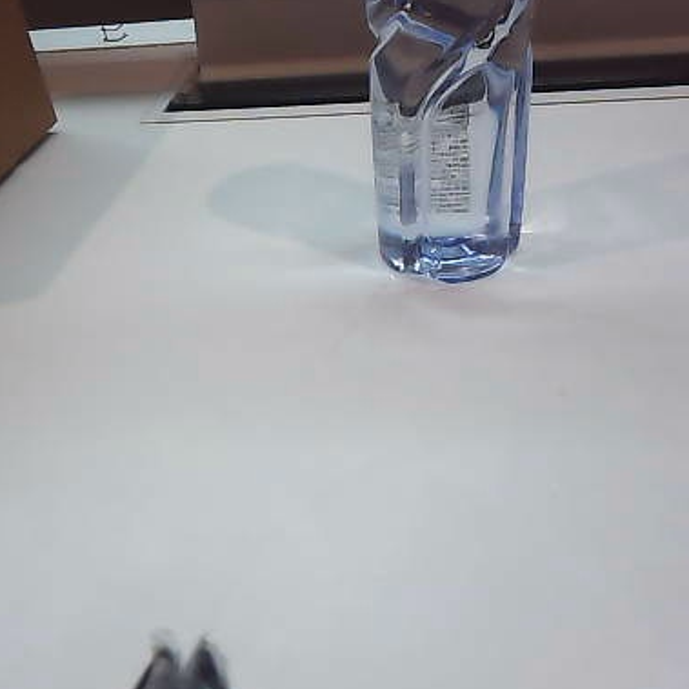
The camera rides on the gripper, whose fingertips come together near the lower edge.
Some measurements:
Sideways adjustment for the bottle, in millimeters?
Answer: 71 mm to the right
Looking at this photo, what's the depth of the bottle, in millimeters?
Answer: around 311 mm
